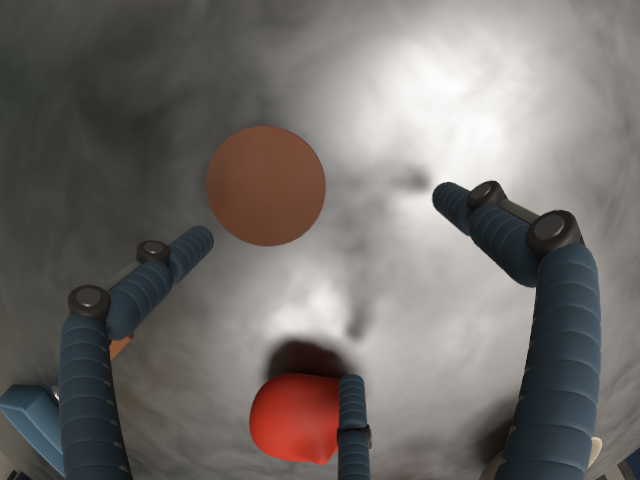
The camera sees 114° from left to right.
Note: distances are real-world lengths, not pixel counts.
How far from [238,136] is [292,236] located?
63 mm

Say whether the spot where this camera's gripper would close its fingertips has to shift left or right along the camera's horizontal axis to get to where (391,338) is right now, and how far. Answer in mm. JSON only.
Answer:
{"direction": "right", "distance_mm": 42}

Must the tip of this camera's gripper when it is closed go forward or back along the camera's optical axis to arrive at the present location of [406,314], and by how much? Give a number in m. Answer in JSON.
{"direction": "forward", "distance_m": 0.034}

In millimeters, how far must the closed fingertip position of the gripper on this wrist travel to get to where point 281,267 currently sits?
41

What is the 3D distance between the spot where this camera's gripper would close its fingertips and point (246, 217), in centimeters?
6.1

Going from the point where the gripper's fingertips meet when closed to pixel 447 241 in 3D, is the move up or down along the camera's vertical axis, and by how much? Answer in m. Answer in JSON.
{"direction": "up", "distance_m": 0.022}

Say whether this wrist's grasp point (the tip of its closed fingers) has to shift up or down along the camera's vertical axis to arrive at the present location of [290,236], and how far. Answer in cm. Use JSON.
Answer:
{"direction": "up", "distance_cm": 2.4}

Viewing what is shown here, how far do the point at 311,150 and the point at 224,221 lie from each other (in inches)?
2.54

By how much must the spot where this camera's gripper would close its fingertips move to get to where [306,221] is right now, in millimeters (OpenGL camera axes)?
(-14, 33, -12)

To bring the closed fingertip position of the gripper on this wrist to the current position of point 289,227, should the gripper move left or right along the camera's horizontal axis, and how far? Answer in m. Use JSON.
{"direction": "left", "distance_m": 0.023}

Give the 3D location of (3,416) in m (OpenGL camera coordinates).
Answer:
(-0.677, -0.377, -0.372)

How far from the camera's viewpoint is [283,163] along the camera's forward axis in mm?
167

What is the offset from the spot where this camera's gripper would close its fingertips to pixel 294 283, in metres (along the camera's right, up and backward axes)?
(-0.022, -0.004, -0.031)

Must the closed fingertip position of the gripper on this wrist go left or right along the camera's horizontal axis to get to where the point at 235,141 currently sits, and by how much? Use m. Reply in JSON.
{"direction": "left", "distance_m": 0.052}

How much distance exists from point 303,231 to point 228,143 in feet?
0.211

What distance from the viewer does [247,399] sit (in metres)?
0.238

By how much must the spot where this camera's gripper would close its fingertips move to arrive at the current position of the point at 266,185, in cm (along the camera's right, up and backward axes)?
(-3.5, 5.2, -0.7)

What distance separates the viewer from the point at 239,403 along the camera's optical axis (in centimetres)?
24.1

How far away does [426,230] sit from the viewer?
0.588 feet

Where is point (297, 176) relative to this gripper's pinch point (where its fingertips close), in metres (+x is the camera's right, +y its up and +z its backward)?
(-0.018, 0.056, -0.004)
